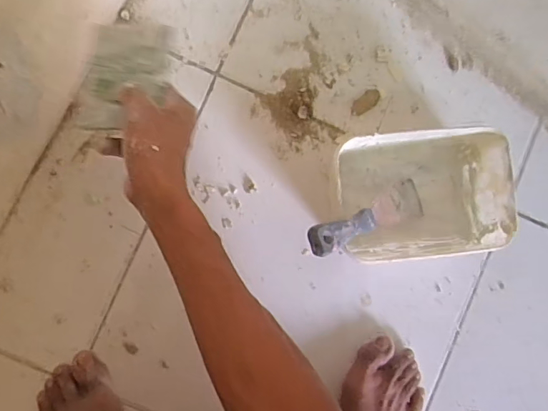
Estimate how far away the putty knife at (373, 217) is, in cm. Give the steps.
Edges: (308, 241), (419, 195)
Actual size across the line of sight ≈ 13.1 cm
Size in pixels = √((419 - 308)² + (241 - 195)²) = 120 px
Focal length ≈ 470 px
Distance = focal length · actual size / size in pixels = 470 · 13.1 / 120 = 51.3 cm
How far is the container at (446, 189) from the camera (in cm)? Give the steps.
Edges: (336, 194), (515, 194)
Actual size across the line of sight ≈ 20.8 cm
Size in pixels = 515 - 336 = 179 px
Distance = focal length · actual size / size in pixels = 470 · 20.8 / 179 = 54.6 cm
